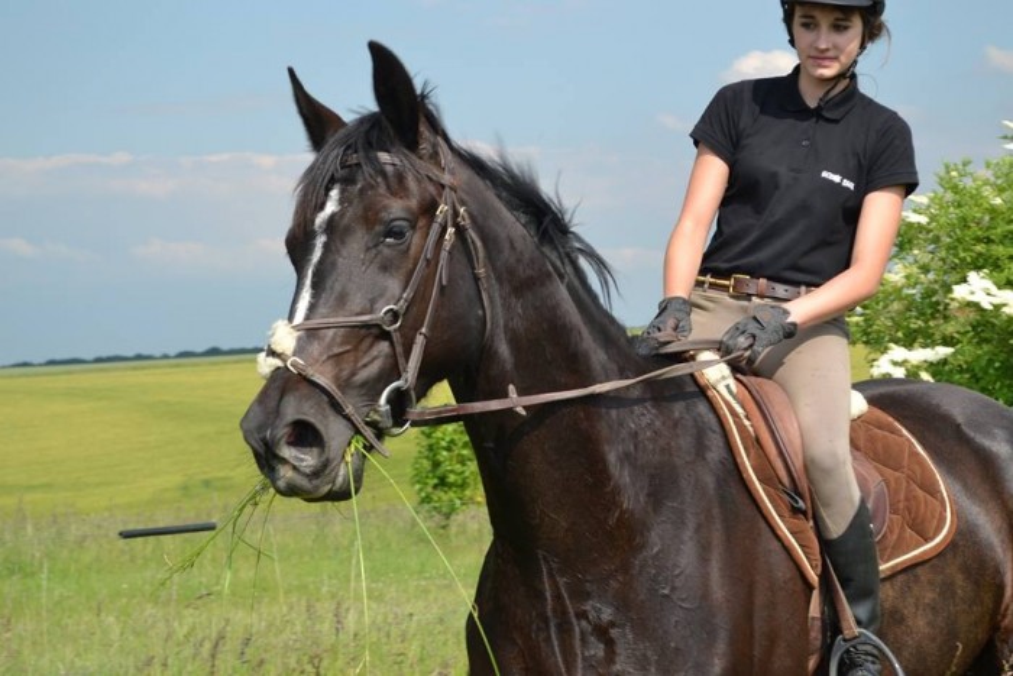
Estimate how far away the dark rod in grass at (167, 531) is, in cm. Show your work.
Opposite edges: (118, 535), (217, 526)
Real size ~ 36.1 cm
Size in the image = sqrt((217 - 118)**2 + (535 - 526)**2) = 99 px
Focal length ~ 1360 px
Distance from the camera = focal length * real size / size in the image = 1360 * 36.1 / 99 = 495.9 cm
